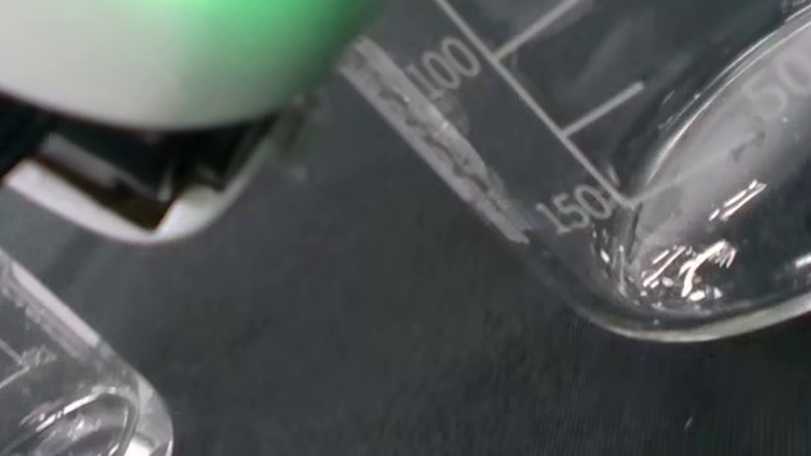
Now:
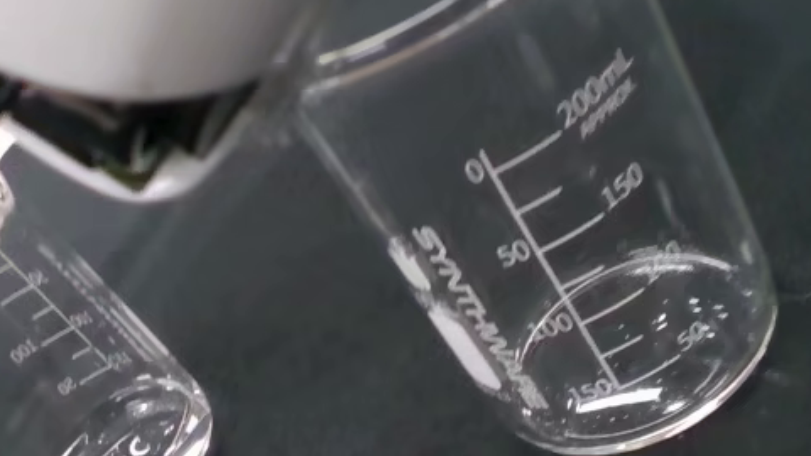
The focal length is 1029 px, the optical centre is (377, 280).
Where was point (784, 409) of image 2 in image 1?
out of view
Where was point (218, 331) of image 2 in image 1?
[194, 311]
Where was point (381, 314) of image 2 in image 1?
[422, 259]
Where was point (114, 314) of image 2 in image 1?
[12, 288]
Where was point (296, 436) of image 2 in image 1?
out of view
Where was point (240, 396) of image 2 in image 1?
[216, 401]
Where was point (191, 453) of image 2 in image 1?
out of view
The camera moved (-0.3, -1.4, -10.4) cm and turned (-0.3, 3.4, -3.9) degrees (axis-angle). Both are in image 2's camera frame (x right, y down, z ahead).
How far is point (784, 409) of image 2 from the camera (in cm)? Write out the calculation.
In image 1: out of view, so can't triangulate
Depth ≈ 18.9 cm
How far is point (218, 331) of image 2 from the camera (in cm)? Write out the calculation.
In image 1: (194, 311)
Lens distortion: small
Without the rotation = (194, 311) rotated by (0.3, -3.4, 3.9) degrees = (129, 291)
Parallax in x = 129 − 218 = -89 px
Pixels from centre = 129 − 377 = -248 px
Depth = (focal length × move right − pixels from centre × move ahead) / parallax = (1029 × (-0.3) − (-248) × (-10.4)) / (-89) = (-308.7 − 2579.2) / (-89) = -2887.9 / (-89) = 32.4 cm
